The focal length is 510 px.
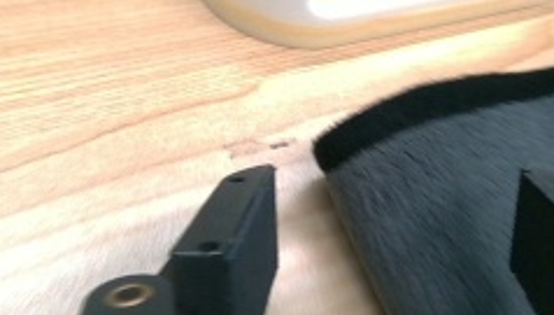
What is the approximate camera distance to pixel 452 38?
0.182 meters

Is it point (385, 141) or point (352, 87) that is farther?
point (352, 87)

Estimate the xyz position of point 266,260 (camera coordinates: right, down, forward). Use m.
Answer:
(-0.002, 0.019, 0.092)

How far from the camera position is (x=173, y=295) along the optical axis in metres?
0.068

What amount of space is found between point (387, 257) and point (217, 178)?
47mm

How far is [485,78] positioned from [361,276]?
0.268ft

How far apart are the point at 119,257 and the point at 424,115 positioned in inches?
3.32

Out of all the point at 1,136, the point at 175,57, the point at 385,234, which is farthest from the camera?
the point at 175,57

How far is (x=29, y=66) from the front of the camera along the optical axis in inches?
5.59

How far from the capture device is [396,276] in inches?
4.55

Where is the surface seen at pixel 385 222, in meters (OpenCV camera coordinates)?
(0.024, 0.014, 0.107)

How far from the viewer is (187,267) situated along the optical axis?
0.234 ft

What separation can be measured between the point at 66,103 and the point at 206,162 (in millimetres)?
38

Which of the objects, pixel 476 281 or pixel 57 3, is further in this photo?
pixel 57 3

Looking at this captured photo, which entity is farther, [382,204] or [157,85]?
[157,85]

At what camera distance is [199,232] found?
7.7 centimetres

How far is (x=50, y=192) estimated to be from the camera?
12.3 cm

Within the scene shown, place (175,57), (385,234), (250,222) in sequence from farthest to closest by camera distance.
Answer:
(175,57) > (385,234) > (250,222)

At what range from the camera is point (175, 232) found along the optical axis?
0.122m

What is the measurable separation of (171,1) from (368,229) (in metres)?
0.099

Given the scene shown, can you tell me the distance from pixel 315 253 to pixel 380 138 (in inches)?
1.28

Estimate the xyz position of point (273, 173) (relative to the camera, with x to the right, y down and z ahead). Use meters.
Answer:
(0.000, 0.003, 0.100)

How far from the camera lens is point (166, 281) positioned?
0.232 ft
